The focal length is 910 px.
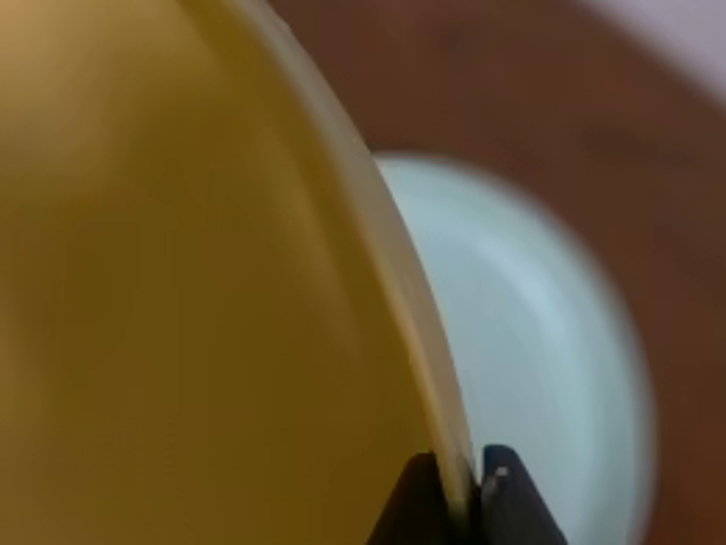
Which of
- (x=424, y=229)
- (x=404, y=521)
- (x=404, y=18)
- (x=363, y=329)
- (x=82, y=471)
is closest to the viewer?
(x=404, y=521)

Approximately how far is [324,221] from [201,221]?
0.018 m

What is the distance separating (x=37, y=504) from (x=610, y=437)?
26.9cm

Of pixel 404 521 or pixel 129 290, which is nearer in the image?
pixel 404 521

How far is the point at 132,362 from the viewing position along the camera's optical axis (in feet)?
0.428

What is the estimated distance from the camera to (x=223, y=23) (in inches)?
4.35

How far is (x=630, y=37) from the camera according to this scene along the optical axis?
1.745 ft

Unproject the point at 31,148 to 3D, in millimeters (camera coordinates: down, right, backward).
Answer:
(-18, -46, -129)

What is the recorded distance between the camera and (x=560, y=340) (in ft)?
1.219

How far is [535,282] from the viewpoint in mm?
371

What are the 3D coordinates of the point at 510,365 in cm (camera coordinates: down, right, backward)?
(3.7, 6.0, -36.5)

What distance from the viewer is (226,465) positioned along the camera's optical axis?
4.88 inches

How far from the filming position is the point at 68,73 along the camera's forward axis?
4.78 inches

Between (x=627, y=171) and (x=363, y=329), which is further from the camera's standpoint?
(x=627, y=171)

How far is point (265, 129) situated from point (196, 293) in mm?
25

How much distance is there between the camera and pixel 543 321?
0.371 metres

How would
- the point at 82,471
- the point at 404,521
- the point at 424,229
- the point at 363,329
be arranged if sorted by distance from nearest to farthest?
the point at 404,521 < the point at 363,329 < the point at 82,471 < the point at 424,229

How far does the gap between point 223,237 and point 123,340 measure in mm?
24

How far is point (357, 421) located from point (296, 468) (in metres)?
0.012

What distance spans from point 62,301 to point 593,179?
37.7cm

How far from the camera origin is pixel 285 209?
0.113 m

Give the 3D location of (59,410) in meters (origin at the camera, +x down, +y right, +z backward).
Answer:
(0.020, -0.044, -0.139)

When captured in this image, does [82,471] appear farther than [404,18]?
No
